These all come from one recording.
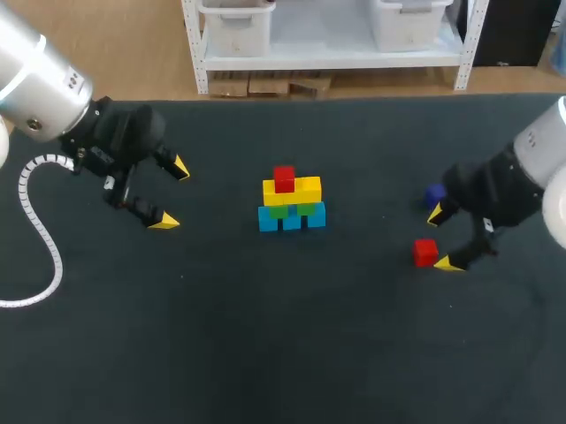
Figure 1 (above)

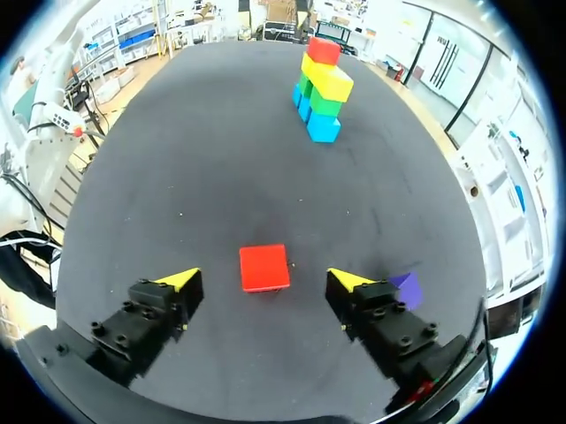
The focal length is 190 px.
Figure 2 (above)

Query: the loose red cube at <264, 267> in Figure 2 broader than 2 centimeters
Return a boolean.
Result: true
